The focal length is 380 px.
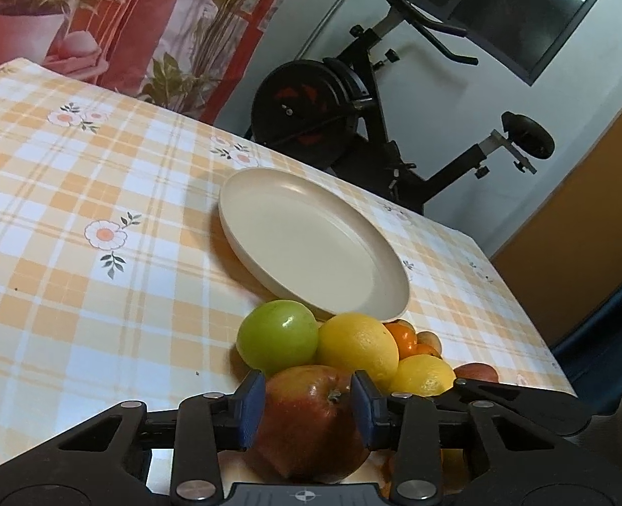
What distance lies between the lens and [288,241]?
13.30 inches

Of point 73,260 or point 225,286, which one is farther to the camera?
point 225,286

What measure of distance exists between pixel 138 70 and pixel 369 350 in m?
0.726

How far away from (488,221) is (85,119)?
148.6 centimetres

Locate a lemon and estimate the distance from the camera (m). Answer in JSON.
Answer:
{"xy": [359, 348], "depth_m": 0.209}

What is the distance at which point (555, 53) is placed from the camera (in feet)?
3.688

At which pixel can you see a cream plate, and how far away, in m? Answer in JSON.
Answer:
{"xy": [314, 246], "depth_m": 0.353}

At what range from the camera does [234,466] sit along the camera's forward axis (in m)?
0.162

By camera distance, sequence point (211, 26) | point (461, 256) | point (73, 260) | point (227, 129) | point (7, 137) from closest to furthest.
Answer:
point (73, 260) → point (7, 137) → point (461, 256) → point (211, 26) → point (227, 129)

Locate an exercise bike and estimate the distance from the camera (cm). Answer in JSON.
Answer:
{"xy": [363, 116], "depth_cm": 132.4}

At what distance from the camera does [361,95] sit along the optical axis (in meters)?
1.283

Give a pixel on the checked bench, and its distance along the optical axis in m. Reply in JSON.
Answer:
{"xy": [38, 262], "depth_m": 0.183}

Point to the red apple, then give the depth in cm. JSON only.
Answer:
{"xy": [312, 428], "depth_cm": 14.3}

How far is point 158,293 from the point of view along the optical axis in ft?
0.727

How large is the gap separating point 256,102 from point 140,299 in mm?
1460

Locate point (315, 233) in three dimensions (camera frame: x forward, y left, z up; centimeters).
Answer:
(37.2, -0.4, 2.0)

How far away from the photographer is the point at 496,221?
142.9 centimetres

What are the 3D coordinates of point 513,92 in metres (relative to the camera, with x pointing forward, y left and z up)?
(1.249, -0.809, 0.665)

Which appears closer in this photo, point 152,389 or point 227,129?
point 152,389

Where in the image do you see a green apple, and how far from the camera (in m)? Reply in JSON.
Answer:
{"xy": [277, 337], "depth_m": 0.197}

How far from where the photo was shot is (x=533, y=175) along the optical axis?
1.305 metres

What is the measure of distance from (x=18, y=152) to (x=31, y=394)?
0.214 m

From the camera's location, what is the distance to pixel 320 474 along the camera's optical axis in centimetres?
14.2
